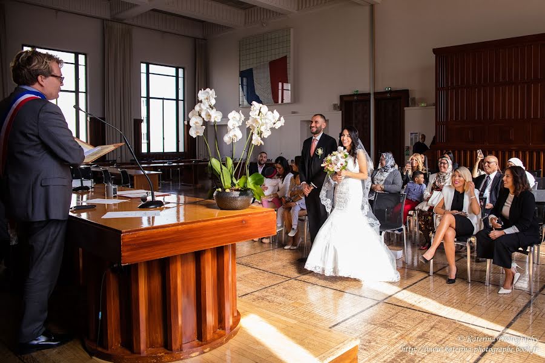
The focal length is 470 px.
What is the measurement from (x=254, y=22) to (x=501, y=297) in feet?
44.9

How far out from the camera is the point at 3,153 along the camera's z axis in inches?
102

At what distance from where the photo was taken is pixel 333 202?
17.3 feet

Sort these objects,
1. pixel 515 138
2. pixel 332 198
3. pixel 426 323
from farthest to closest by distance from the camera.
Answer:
pixel 515 138 → pixel 332 198 → pixel 426 323

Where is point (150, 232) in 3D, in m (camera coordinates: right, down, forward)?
(-0.59, 0.25, 2.27)

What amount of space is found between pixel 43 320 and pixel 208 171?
1.24m

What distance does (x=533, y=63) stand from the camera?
31.4 feet

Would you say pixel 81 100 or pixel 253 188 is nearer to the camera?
pixel 253 188

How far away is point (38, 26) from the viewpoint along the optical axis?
14.3 meters

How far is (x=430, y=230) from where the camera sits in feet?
19.1

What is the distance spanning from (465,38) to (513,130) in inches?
105

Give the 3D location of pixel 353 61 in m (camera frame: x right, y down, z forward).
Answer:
(2.28, -3.40, 13.35)

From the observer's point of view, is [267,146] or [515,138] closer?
[515,138]

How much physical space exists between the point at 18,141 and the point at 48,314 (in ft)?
4.09

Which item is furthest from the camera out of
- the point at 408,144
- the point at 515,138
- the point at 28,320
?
the point at 408,144

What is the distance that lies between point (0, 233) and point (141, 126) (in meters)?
13.7

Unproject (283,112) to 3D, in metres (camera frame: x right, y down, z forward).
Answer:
(0.35, -2.26, 15.53)

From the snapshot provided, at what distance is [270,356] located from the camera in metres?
2.50

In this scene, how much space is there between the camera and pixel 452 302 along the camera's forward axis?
406 centimetres

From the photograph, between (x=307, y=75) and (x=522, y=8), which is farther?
(x=307, y=75)

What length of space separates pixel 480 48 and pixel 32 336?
10235 millimetres

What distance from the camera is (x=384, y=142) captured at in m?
13.0

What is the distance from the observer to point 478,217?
4941mm
